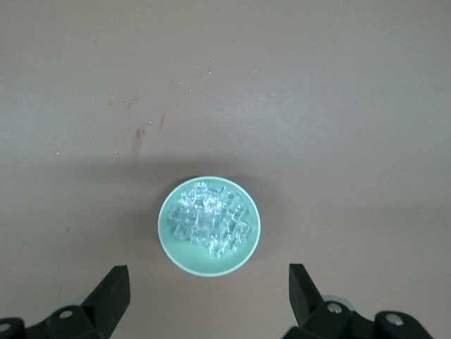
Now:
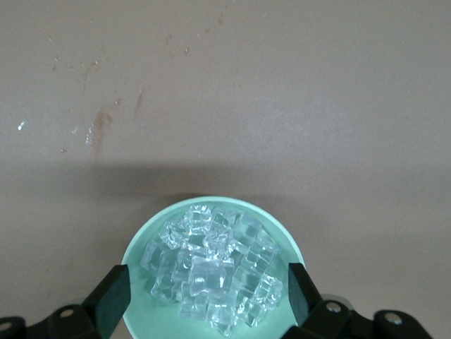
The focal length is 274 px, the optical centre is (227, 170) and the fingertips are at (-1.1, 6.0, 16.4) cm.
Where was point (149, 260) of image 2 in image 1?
[173, 215]
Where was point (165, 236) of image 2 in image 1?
[181, 200]
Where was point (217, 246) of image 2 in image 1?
[211, 205]
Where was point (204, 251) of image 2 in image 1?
[203, 208]
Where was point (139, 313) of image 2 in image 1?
[168, 243]
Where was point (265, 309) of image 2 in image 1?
[240, 241]
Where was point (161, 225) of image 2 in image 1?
[178, 194]
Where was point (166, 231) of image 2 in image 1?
[182, 197]
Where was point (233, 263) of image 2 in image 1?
[221, 214]
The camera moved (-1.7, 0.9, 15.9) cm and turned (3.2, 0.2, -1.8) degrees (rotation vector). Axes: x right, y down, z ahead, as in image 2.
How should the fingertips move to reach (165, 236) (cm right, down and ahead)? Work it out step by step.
Same point in image 1: (181, 200)
Lens distortion: small
Corrected for the turn = (181, 200) rotated by (-3.2, -0.2, 1.8) degrees = (178, 214)
Disparity in y = 214 - 236 = -22 px
Pixels from centre = 214 - 170 = 44 px
Depth = (focal length * move down - pixels from centre * move ahead) / disparity = (274 * 0.9 - 44 * 15.9) / (-22) = (246.6 - 699.6) / (-22) = -453 / (-22) = 20.6 cm
Right of the camera = (x - centre x) * depth / focal length = (165 - 227) * 20.6 / 274 = -4.7 cm
Down from the camera = (y - centre y) * depth / focal length = (236 - 170) * 20.6 / 274 = 5.0 cm
Offset = (right, down, depth) - fingertips = (-4.7, 5.0, 20.6) - (-1.1, 6.0, 16.4) = (-3.6, -1.0, 4.2) cm
Between the fingers? no
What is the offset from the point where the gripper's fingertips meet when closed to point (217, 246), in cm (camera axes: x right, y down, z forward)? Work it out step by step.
Same point in image 1: (211, 205)
Lens distortion: small
Corrected for the turn = (211, 205) rotated by (-3.2, -0.2, 1.8) degrees = (209, 220)
Disparity in y = 220 - 246 = -26 px
Pixels from centre = 220 - 170 = 50 px
Depth = (focal length * move down - pixels from centre * move ahead) / disparity = (274 * 0.9 - 50 * 15.9) / (-26) = (246.6 - 795) / (-26) = -548.4 / (-26) = 21.1 cm
Right of the camera = (x - centre x) * depth / focal length = (217 - 227) * 21.1 / 274 = -0.8 cm
Down from the camera = (y - centre y) * depth / focal length = (246 - 170) * 21.1 / 274 = 5.9 cm
Offset = (right, down, depth) - fingertips = (-0.8, 5.9, 21.1) - (-1.1, 6.0, 16.4) = (0.3, -0.1, 4.7) cm
Between the fingers? no
